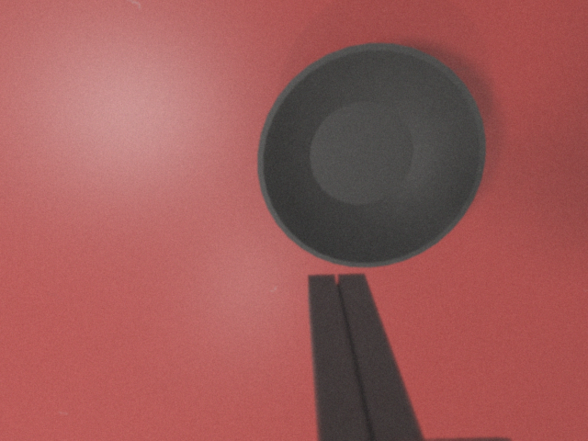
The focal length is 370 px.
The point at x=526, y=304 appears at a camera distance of ten inches.
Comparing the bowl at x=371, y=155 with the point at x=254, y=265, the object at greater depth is the point at x=254, y=265.
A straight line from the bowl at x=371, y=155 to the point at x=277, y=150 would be two inches long.
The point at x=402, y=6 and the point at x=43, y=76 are eight inches apart.
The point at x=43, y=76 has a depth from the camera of eight inches.
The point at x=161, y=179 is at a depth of nine inches.
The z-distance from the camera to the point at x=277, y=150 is eight inches.
